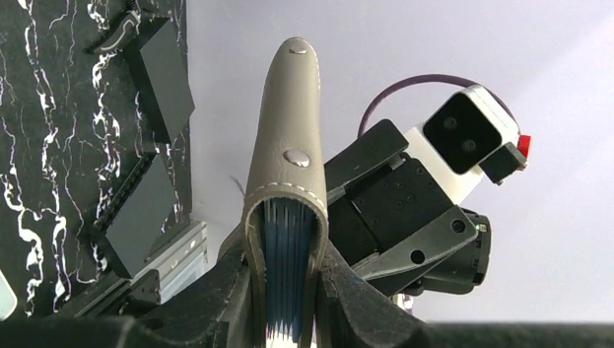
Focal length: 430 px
What's the distance to the spot at pixel column 240, row 35 from the camera position? Answer: ~746 millimeters.
How far away from the viewer does the spot at pixel column 419, row 107 sit? Answer: ~719 millimeters.
Estimate how far from the lens the spot at pixel column 6, row 99 is. Answer: ~389 millimeters.
Next, the distance between the spot at pixel column 6, row 99 and the spot at pixel column 361, row 207. Answer: ~352 millimeters.
How far does the spot at pixel column 361, row 207 lie from the point of view of this shot? Answer: ~262 millimeters.
Say the depth of the spot at pixel column 609, row 295. Answer: ~710 millimeters.
I'm checking: the spot at pixel column 165, row 202 further than 1000 millimeters from the camera? (yes/no) Answer: No.
From the camera, how far is the spot at pixel column 240, row 102? Answer: ~776 millimeters.
